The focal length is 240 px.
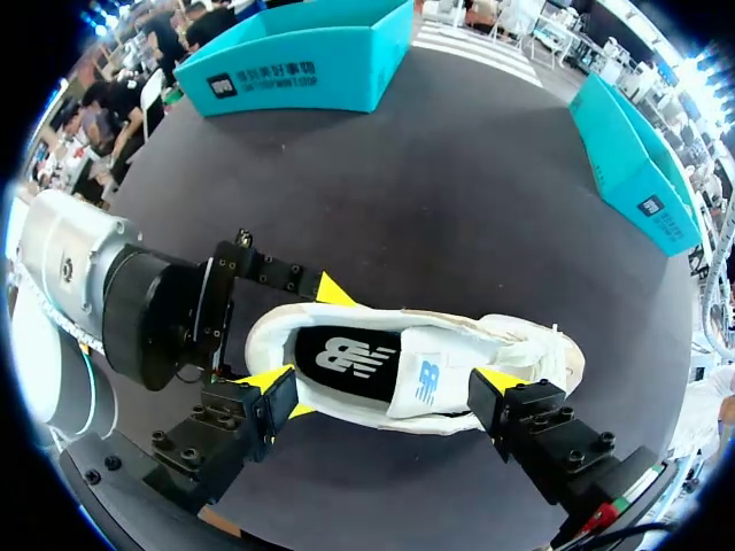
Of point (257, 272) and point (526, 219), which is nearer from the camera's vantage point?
point (257, 272)

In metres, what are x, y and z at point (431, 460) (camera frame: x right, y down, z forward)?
(0.050, 0.186, 0.199)

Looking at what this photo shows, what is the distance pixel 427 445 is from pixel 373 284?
17.7cm

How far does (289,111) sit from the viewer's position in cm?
28.9

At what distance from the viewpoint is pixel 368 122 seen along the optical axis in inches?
11.17

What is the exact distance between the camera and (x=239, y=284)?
0.23m

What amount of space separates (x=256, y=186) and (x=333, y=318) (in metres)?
0.23

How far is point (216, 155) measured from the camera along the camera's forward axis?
272 millimetres

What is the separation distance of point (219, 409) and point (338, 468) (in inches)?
7.89

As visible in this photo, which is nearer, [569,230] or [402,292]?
[402,292]

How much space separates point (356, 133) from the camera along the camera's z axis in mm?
278

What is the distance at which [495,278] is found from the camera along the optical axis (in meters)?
0.24

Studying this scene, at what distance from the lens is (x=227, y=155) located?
0.27 m

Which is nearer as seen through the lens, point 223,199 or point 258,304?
point 258,304

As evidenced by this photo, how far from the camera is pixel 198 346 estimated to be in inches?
4.99

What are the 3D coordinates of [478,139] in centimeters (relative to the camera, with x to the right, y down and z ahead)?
(13.5, -20.5, 28.4)

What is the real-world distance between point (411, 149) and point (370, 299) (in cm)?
19.5
